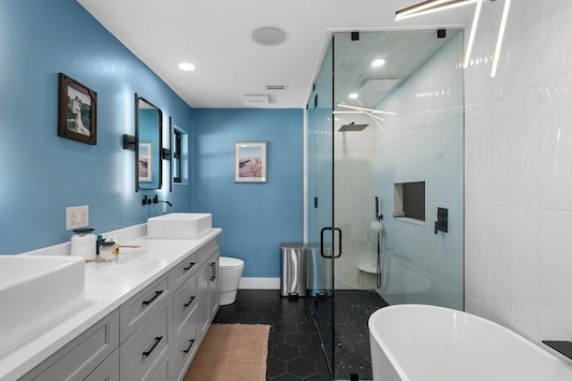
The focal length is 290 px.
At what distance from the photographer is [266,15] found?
72.4 inches

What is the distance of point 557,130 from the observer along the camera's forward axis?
135 centimetres

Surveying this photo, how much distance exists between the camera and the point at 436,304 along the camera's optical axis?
2.11 meters

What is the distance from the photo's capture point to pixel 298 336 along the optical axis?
2593 mm

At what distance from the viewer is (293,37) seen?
2.11 meters

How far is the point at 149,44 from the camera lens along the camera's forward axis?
215 cm

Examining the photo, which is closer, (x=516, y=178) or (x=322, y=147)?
(x=516, y=178)

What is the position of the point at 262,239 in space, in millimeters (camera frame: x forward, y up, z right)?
(3868, -657, -325)

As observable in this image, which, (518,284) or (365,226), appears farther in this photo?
(365,226)

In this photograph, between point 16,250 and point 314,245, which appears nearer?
point 16,250

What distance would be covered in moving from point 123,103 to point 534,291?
109 inches

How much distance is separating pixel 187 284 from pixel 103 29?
1797 mm

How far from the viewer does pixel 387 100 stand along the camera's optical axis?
215 centimetres

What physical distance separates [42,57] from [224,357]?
225 cm

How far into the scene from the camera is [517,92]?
1.57 meters

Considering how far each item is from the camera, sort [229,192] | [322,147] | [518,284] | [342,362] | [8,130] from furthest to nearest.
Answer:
[229,192]
[322,147]
[342,362]
[518,284]
[8,130]

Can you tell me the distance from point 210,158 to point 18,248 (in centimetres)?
267

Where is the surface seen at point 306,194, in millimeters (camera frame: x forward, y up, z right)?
(3831, -57, 254)

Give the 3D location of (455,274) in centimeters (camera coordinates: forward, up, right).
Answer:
(206, -57, 115)

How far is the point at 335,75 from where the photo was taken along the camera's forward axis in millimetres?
2065

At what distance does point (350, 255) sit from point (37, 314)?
182 cm

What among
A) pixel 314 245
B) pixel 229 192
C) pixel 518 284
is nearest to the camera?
pixel 518 284

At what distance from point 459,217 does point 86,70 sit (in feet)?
8.49
